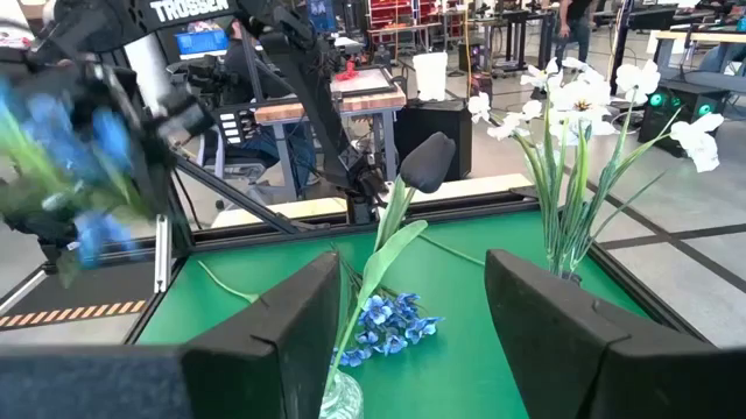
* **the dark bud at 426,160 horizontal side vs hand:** Right
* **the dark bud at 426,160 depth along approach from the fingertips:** 0.18 meters
